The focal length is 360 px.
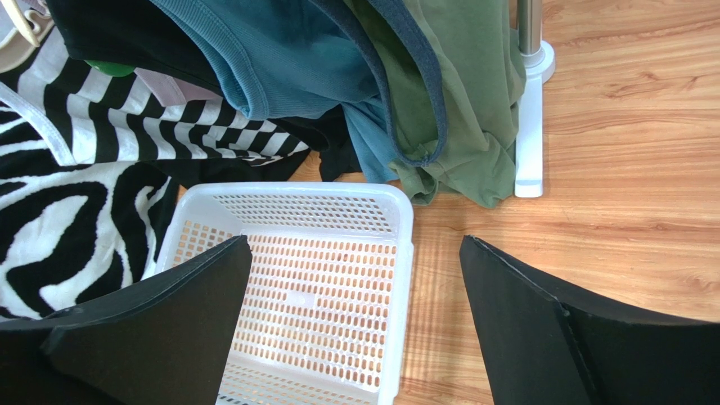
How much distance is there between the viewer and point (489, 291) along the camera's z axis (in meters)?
0.115

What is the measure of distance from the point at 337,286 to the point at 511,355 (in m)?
0.400

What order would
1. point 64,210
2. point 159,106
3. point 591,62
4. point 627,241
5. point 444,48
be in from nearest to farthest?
1. point 444,48
2. point 627,241
3. point 159,106
4. point 591,62
5. point 64,210

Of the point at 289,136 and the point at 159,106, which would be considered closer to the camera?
the point at 159,106

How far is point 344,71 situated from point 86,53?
20.8 centimetres

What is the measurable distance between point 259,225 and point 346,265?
0.160 meters

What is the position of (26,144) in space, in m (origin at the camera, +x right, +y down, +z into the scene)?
(-0.518, -0.090, 0.566)

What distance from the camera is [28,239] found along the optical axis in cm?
55.0

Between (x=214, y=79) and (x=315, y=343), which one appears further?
(x=315, y=343)

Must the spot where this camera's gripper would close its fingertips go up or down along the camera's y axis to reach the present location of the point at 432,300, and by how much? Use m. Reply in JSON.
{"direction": "down", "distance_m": 0.102}

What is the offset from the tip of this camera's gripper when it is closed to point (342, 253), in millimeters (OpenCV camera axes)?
(-17, 55, 351)

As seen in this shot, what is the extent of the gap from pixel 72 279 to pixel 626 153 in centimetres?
79.5

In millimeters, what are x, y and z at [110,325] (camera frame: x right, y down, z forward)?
(-45, 23, 66)

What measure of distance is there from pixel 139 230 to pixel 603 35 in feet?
2.534

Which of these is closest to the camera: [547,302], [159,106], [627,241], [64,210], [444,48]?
[547,302]

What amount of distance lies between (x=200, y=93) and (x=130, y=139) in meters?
0.088

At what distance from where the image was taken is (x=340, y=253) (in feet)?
1.645

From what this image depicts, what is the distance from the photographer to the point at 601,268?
379 millimetres

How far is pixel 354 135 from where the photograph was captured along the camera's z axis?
0.462 meters

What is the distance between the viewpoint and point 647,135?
401mm

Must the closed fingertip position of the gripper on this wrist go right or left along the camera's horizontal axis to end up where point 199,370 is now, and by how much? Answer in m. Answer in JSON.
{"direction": "left", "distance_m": 0.044}

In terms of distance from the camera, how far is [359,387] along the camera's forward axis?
431 millimetres

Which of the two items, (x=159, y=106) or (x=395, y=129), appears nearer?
(x=395, y=129)

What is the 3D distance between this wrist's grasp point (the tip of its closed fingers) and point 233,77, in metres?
0.210

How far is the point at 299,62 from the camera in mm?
312

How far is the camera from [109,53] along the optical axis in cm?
25.5

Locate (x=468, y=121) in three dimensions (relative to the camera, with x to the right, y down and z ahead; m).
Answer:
(0.105, -0.074, 0.336)
